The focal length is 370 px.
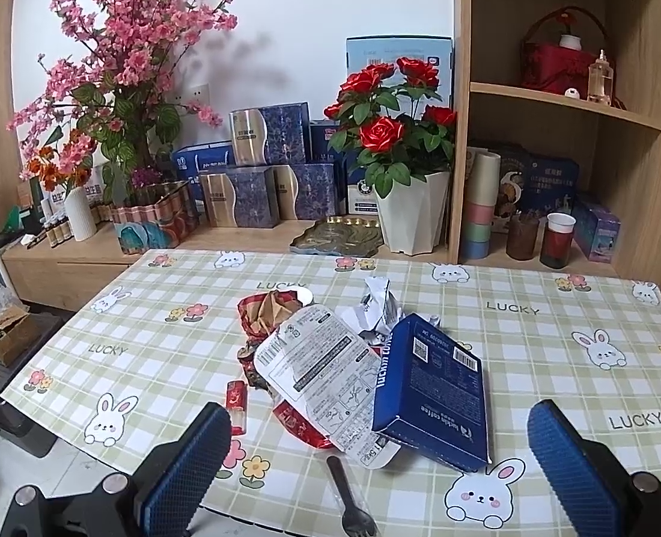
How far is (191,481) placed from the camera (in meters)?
0.08

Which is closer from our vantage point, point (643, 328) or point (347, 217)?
point (643, 328)

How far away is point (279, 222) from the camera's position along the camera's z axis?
1.05m

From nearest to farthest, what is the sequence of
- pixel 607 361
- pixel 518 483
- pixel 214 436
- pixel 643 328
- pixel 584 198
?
pixel 214 436, pixel 518 483, pixel 607 361, pixel 643 328, pixel 584 198

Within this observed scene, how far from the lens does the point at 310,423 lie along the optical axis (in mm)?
318

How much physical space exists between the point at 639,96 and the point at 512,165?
373 millimetres

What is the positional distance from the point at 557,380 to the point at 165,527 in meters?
0.49

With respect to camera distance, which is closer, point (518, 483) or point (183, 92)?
point (518, 483)

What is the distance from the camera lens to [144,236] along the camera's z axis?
0.94 metres

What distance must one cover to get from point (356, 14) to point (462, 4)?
0.47 meters

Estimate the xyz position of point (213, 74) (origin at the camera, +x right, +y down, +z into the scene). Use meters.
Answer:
(-0.402, -0.639, 1.060)

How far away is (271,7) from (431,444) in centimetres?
116.7

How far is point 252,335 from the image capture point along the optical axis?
0.46 meters

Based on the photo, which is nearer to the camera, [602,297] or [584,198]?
[602,297]

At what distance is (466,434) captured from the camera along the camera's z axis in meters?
0.31

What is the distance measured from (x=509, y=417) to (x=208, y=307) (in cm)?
51.7

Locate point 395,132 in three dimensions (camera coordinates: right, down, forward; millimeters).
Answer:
(107, -240, 613)

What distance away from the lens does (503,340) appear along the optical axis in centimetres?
49.6

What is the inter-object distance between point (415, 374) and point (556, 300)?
39.9 centimetres

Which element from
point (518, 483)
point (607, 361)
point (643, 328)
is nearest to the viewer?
point (518, 483)

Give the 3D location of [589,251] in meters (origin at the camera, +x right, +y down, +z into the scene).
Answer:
(0.615, -0.056, 0.734)

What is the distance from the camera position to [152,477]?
0.235ft

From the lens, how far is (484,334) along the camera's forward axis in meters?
0.52
